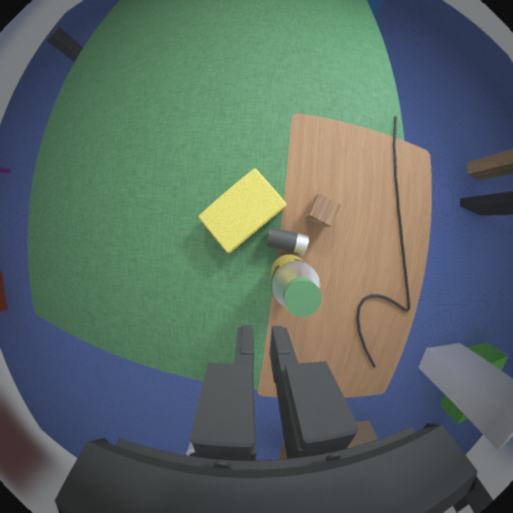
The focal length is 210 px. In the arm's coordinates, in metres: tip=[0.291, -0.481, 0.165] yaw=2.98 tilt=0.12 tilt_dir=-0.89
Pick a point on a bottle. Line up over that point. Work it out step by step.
Bottle: pixel (299, 289)
Going straight down, the gripper lands at: (265, 283)
Offset right in the picture: about 0.027 m
Offset up in the picture: about 0.028 m (measured parallel to the ground, though from here the point appears below the landing spot)
Picture right, in the arm's axes = (cos(yaw), sin(yaw)) = (cos(2.98), sin(2.98)) = (-0.987, 0.161)
Picture up, in the arm's axes = (-sin(yaw), cos(yaw)) = (-0.161, -0.987)
Move = offset right * picture right + offset up * picture up = 0.027 * (-0.987, 0.161) + 0.028 * (-0.161, -0.987) = (-0.031, -0.023) m
New position = tip + move = (0.291, -0.481) + (-0.031, -0.023) = (0.260, -0.504) m
Distance to move = sqrt((-0.031)^2 + (-0.023)^2) = 0.039 m
Lined up before the move (within 0.02 m)? 0.039 >= 0.02, so no
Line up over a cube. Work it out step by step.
Cube: pixel (322, 211)
Going straight down, the gripper lands at: (265, 283)
Offset right in the picture: about 0.069 m
Offset up in the picture: about 0.099 m
Picture right, in the arm's axes = (cos(yaw), sin(yaw)) = (cos(2.98), sin(2.98)) = (-0.987, 0.161)
Picture up, in the arm's axes = (-sin(yaw), cos(yaw)) = (-0.161, -0.987)
Move = offset right * picture right + offset up * picture up = 0.069 * (-0.987, 0.161) + 0.099 * (-0.161, -0.987) = (-0.084, -0.087) m
New position = tip + move = (0.291, -0.481) + (-0.084, -0.087) = (0.207, -0.568) m
Distance to move = sqrt((-0.084)^2 + (-0.087)^2) = 0.121 m
Lined up before the move (within 0.02 m)? 0.121 >= 0.02, so no
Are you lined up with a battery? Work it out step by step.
Battery: pixel (288, 241)
Going straight down, the gripper lands at: (265, 283)
Offset right in the picture: about 0.027 m
Offset up in the picture: about 0.060 m
Picture right, in the arm's axes = (cos(yaw), sin(yaw)) = (cos(2.98), sin(2.98)) = (-0.987, 0.161)
Picture up, in the arm's axes = (-sin(yaw), cos(yaw)) = (-0.161, -0.987)
Move = offset right * picture right + offset up * picture up = 0.027 * (-0.987, 0.161) + 0.060 * (-0.161, -0.987) = (-0.036, -0.055) m
New position = tip + move = (0.291, -0.481) + (-0.036, -0.055) = (0.255, -0.536) m
Distance to move = sqrt((-0.036)^2 + (-0.055)^2) = 0.066 m
Lined up (within 0.02 m)? 0.066 >= 0.02, so no
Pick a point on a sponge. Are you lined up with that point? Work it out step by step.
Sponge: pixel (242, 211)
Going straight down, the gripper lands at: (265, 283)
Offset right in the picture: about -0.031 m
Offset up in the picture: about 0.095 m
Picture right, in the arm's axes = (cos(yaw), sin(yaw)) = (cos(2.98), sin(2.98)) = (-0.987, 0.161)
Picture up, in the arm's axes = (-sin(yaw), cos(yaw)) = (-0.161, -0.987)
Move = offset right * picture right + offset up * picture up = -0.031 * (-0.987, 0.161) + 0.095 * (-0.161, -0.987) = (0.015, -0.099) m
New position = tip + move = (0.291, -0.481) + (0.015, -0.099) = (0.306, -0.580) m
Distance to move = sqrt(0.015^2 + (-0.099)^2) = 0.100 m
Lined up (within 0.02 m)? 0.100 >= 0.02, so no
